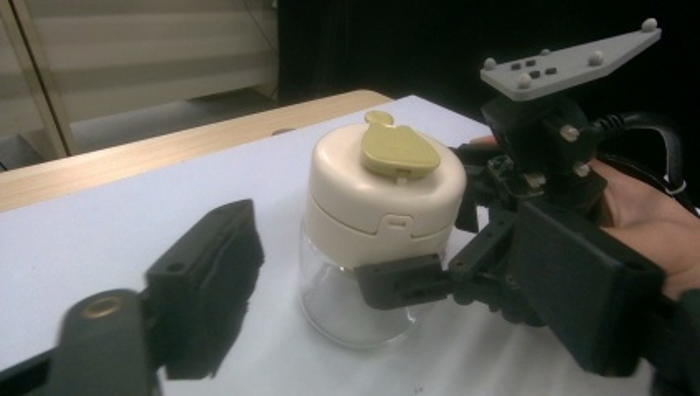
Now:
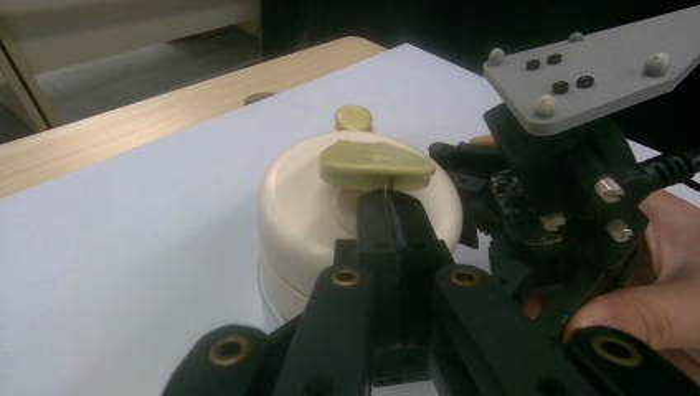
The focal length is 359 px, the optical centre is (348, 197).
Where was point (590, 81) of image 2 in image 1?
[554, 70]
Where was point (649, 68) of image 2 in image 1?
[590, 60]
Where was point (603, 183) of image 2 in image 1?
[565, 128]
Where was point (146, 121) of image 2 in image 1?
[184, 146]
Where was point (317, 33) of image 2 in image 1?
[329, 94]
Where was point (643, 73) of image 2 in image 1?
[587, 65]
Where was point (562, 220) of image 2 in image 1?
[542, 180]
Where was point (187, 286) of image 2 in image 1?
hidden
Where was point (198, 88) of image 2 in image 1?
[230, 123]
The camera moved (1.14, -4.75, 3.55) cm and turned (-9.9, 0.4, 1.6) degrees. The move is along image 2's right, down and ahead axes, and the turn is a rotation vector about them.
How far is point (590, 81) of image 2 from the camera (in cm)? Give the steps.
Same point in image 1: (554, 70)
Lens distortion: small
With the camera's turn undone = (554, 70) rotated by (9.9, -0.4, -1.6) degrees = (563, -11)
Shift in y = -11 - 81 = -92 px
Pixels from centre = -11 - 197 = -208 px
Depth = (focal length * move down - pixels from centre * move ahead) / shift = (359 * (-4.75) - (-208) * 3.55) / (-92) = (-1705.25 - (-738.4)) / (-92) = -966.85 / (-92) = 10.5 cm
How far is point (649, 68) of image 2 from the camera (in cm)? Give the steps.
Same point in image 1: (590, 60)
Lens distortion: small
With the camera's turn undone = (590, 60) rotated by (9.9, -0.4, -1.6) degrees = (603, -24)
Shift in y = -24 - 68 = -92 px
Pixels from centre = -24 - 197 = -221 px
Depth = (focal length * move down - pixels from centre * move ahead) / shift = (359 * (-4.75) - (-221) * 3.55) / (-92) = (-1705.25 - (-784.55)) / (-92) = -920.7 / (-92) = 10.0 cm
